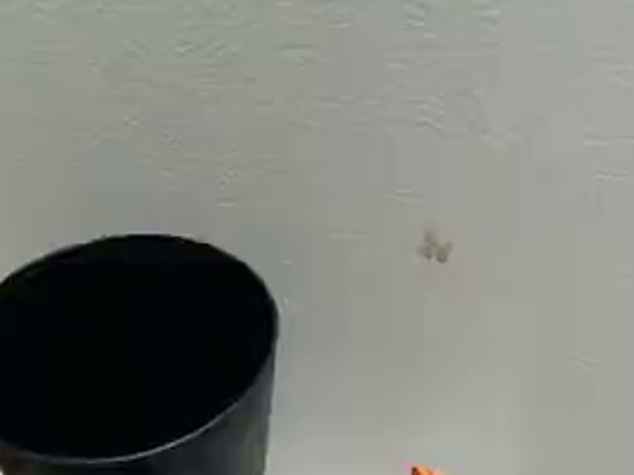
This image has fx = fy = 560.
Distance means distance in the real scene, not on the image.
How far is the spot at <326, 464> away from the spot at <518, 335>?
10.1 cm
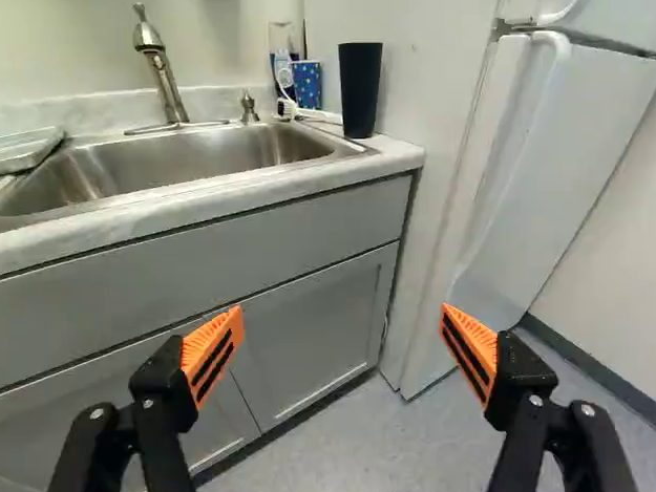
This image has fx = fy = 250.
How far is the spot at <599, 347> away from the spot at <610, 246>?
40.8 cm
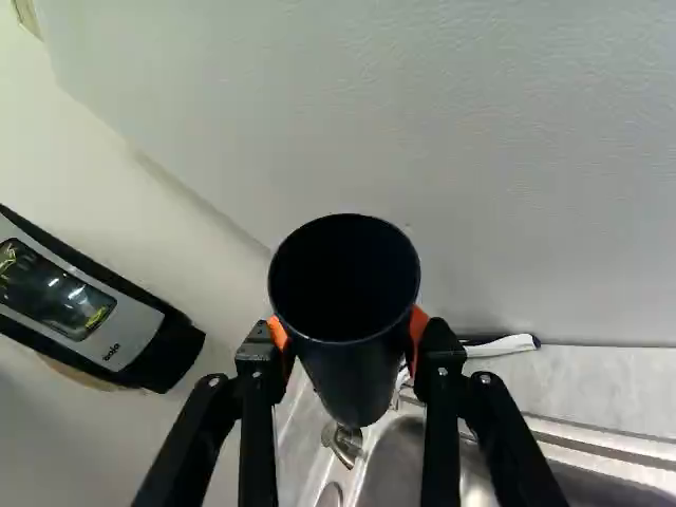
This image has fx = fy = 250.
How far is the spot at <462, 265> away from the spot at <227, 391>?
25.3 cm
